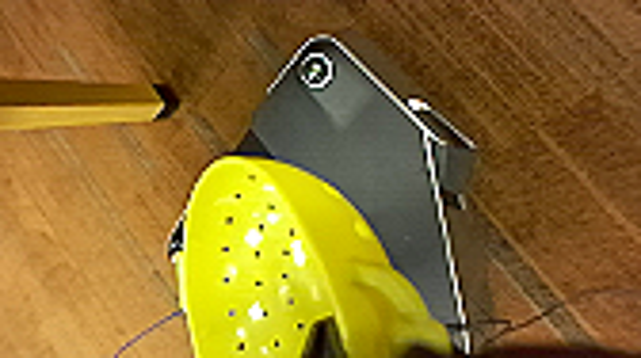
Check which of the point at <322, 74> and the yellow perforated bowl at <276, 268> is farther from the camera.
the point at <322, 74>

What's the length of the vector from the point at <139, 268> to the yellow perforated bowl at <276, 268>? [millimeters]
1453 mm

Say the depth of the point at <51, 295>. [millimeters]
1802 mm

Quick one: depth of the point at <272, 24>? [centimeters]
88.1 cm

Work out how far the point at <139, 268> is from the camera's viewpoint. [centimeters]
139.7 cm

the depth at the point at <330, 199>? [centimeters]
14.2 cm

